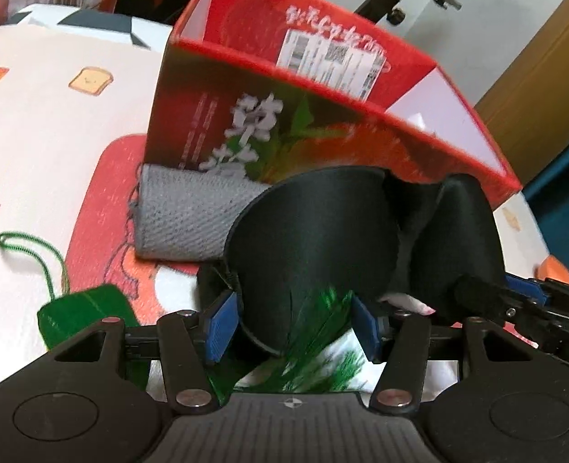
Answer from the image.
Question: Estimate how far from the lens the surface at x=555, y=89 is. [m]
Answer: From the viewpoint of this photo, the surface at x=555, y=89 is 0.549 meters away.

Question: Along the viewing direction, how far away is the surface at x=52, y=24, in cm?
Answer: The surface at x=52, y=24 sits 30.6 centimeters from the camera.

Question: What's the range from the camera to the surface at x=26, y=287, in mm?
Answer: The distance between the lens and the surface at x=26, y=287 is 166 millimeters.

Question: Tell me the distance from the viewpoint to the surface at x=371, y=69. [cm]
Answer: Along the camera's viewing axis, the surface at x=371, y=69 is 38.9 centimeters out.

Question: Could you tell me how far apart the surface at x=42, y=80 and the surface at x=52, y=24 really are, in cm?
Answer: The surface at x=42, y=80 and the surface at x=52, y=24 are 14.9 centimeters apart.

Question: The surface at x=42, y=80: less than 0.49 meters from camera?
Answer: Yes.

